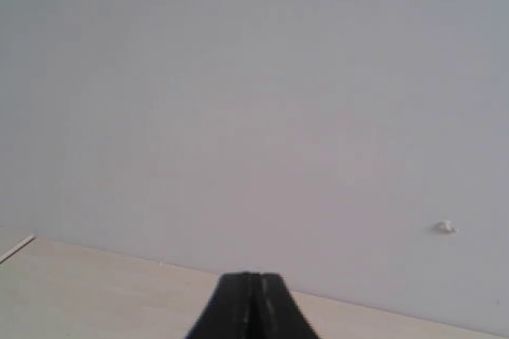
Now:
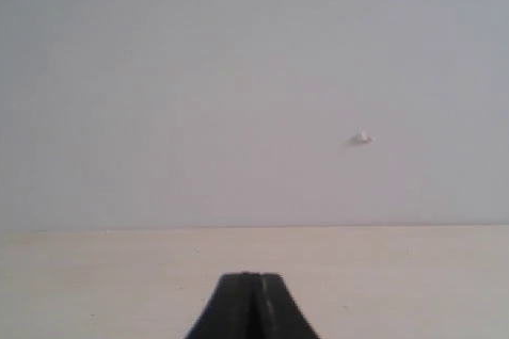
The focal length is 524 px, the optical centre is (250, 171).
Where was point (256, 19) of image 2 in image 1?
[360, 85]
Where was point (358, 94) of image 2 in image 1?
[452, 182]
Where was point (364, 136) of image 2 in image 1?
[447, 226]
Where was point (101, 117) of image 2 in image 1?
[179, 151]
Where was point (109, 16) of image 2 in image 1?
[210, 55]
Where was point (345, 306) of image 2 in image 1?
out of view
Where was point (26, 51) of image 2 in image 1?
[121, 73]
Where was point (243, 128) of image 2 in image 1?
[321, 191]
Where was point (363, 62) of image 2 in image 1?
[465, 150]
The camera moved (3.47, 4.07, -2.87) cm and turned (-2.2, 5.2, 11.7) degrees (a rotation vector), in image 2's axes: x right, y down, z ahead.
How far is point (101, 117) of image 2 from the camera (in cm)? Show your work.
Same point in image 1: (179, 151)
Lens distortion: small
Corrected for the turn = (179, 151) rotated by (2.2, -5.2, -11.7) degrees = (125, 150)
Parallax in y = 150 − 117 = 33 px
Pixels from centre = 150 − 171 = -21 px
Depth = (focal length × move down − pixels from centre × move ahead) / parallax = (524 × 4.07 − (-21) × (-2.87)) / 33 = (2132.68 − 60.27) / 33 = 2072.41 / 33 = 62.8 cm
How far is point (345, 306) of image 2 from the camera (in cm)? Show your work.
Same point in image 1: out of view, so can't triangulate
Estimated depth ≈ 51.6 cm
